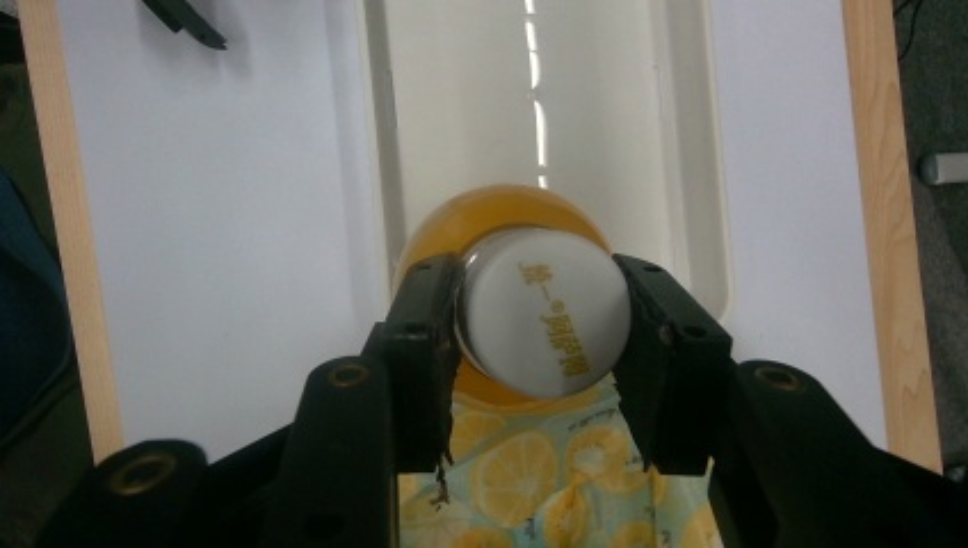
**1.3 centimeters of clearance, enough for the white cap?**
nope

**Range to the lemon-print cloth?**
Its depth is about 23.5 centimeters.

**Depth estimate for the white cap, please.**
About 9.0 centimeters from the camera.

